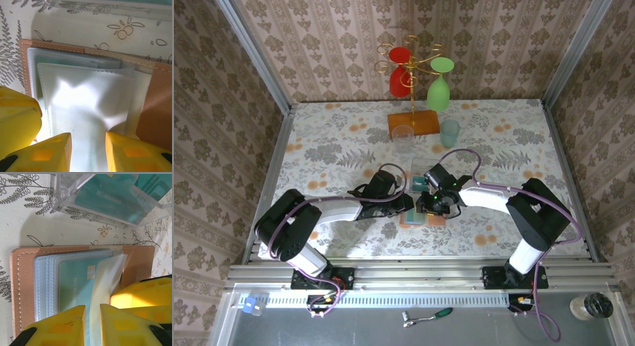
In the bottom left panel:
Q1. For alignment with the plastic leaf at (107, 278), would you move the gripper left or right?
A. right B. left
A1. A

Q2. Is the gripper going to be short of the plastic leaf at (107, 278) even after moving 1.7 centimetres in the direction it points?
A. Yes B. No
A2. A

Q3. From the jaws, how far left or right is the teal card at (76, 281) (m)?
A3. Left by 0.011 metres

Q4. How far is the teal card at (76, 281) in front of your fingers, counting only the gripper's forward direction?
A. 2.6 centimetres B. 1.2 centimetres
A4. B

